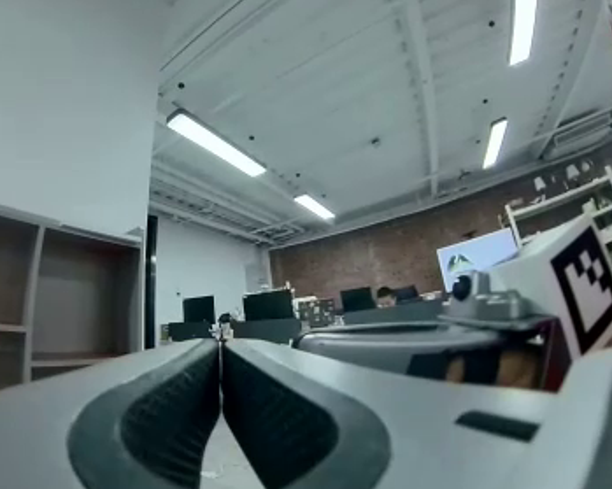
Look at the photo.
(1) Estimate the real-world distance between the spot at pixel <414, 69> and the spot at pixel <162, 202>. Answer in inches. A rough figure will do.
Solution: 133 in or so.
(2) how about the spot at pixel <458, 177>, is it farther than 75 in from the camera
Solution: yes
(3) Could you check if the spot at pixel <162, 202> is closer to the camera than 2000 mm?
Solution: no
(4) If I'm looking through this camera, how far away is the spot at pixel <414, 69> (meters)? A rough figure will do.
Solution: Approximately 2.17 m.
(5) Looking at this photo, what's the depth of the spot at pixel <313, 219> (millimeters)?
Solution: I'd say 5051 mm.
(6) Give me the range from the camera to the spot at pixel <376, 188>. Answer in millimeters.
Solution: I'd estimate 4634 mm.
